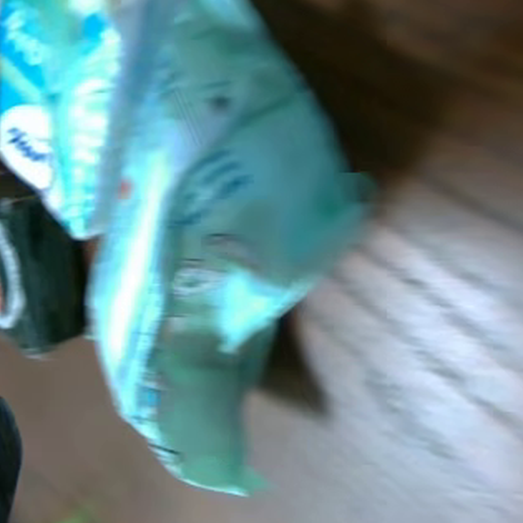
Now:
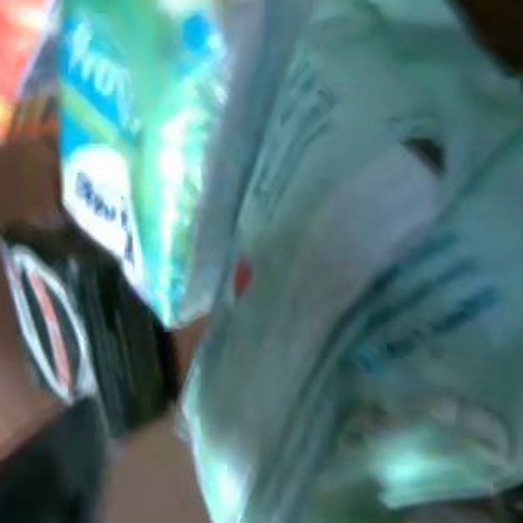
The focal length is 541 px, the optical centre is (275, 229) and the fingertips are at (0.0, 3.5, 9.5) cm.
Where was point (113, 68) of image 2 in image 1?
[42, 47]
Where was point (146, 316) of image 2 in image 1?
[64, 241]
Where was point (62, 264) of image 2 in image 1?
out of view
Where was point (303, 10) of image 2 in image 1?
[169, 15]
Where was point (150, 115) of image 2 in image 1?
[64, 82]
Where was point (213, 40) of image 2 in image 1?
[106, 32]
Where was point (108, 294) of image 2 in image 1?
[34, 231]
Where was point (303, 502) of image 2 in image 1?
[161, 336]
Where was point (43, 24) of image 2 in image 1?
out of view
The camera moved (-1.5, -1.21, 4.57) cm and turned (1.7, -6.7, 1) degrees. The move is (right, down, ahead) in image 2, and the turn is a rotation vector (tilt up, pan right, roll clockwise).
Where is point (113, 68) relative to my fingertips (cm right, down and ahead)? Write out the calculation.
In image 1: (42, 47)
Lens distortion: small
Without the rotation = (42, 47) rotated by (-1.7, 6.7, -1) degrees = (113, 75)
Disparity in y = 75 - 68 = 7 px, too small to triangulate
Estimated depth ≈ 9.6 cm
Right of the camera = (x - centre x) × depth / focal length = (113 - 275) × 9.6 / 541 = -2.9 cm
Down from the camera = (y - centre y) × depth / focal length = (68 - 229) × 9.6 / 541 = -2.9 cm
Offset = (right, down, depth) - fingertips = (-2.9, -2.9, 9.6) - (0.0, 3.5, 9.5) = (-2.9, -6.4, 0.1) cm
Between the fingers? no
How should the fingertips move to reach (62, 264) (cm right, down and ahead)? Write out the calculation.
In image 1: out of view, so can't triangulate
Estimated depth ≈ 15.7 cm
Right of the camera = (x - centre x) × depth / focal length = (62 - 275) × 15.7 / 541 = -6.2 cm
Down from the camera = (y - centre y) × depth / focal length = (264 - 229) × 15.7 / 541 = 1.0 cm
Offset = (right, down, depth) - fingertips = (-6.2, 1.0, 15.7) - (0.0, 3.5, 9.5) = (-6.2, -2.5, 6.2) cm
Between the fingers? no
